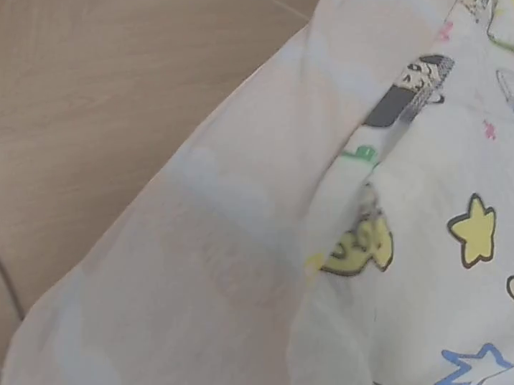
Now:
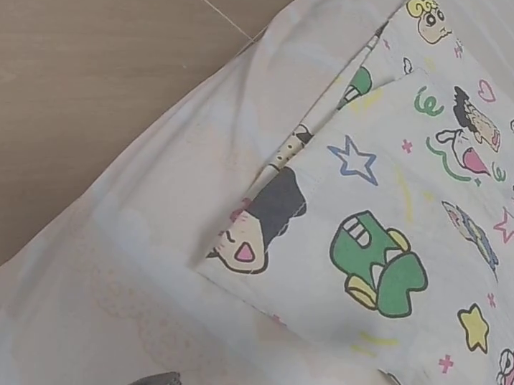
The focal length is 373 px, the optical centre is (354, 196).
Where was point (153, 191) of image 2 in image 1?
[232, 128]
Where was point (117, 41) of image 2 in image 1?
[202, 52]
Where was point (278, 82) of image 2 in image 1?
[354, 18]
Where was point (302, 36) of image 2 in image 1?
out of view
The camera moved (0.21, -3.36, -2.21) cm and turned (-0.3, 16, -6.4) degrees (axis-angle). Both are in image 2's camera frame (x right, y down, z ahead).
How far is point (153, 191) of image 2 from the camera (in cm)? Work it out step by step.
Same point in image 1: (232, 128)
Lens distortion: too large to triangulate
Depth ≈ 14.9 cm
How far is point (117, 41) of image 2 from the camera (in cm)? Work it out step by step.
Same point in image 1: (202, 52)
Lens distortion: too large to triangulate
Depth ≈ 53.4 cm
